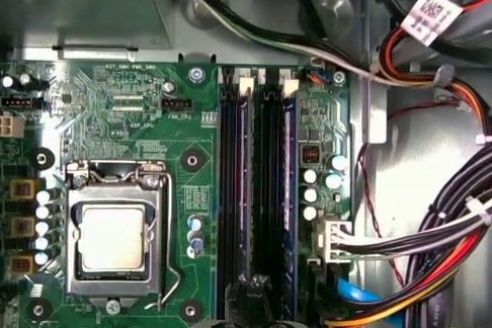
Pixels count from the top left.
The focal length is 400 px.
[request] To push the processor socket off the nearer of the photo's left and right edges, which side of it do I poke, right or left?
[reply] right
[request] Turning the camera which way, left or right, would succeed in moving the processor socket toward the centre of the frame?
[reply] left
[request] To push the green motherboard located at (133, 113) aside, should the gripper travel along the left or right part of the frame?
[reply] left
